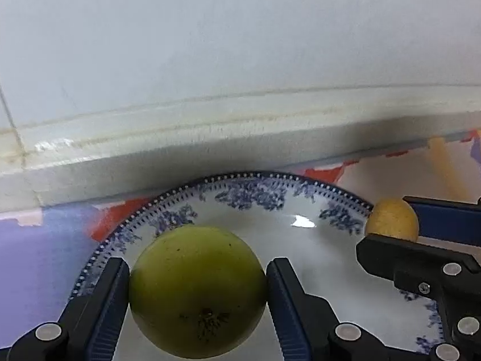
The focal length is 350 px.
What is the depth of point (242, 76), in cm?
19.5
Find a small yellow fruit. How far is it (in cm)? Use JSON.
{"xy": [392, 217], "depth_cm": 13.3}
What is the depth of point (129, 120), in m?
0.198
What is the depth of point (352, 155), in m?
0.245
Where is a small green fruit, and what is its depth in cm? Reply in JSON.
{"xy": [196, 284], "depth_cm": 9.9}
